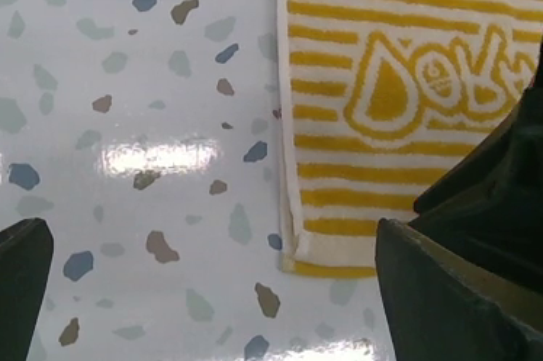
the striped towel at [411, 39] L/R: right
